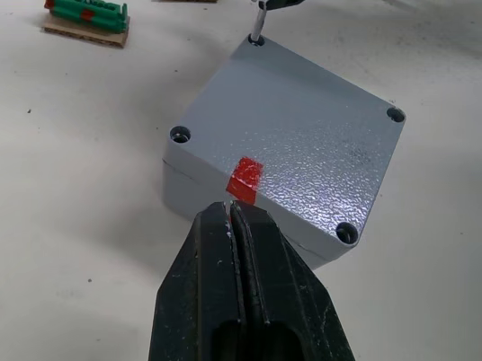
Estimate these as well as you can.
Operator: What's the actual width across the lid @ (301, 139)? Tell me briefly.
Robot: Close to 7.6 cm.
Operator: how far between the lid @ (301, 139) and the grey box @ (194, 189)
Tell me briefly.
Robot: My estimate is 4.6 cm.
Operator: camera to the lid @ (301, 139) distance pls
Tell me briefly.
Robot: 13.7 cm from the camera.
